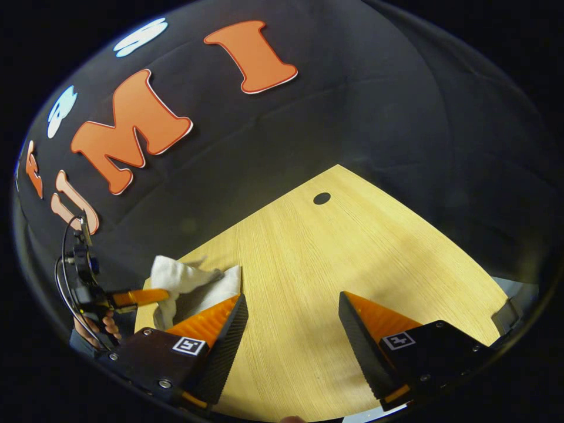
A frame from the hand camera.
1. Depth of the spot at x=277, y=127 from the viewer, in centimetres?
Around 48.4 cm.
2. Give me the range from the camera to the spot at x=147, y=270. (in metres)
Close to 0.687 m.
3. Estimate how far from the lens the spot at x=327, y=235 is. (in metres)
0.427 m, roughly.
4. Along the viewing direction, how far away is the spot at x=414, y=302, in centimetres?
20.8 cm, roughly.
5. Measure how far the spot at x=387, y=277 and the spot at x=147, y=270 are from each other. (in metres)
They're about 0.945 m apart.
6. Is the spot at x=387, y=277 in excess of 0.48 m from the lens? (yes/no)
No.
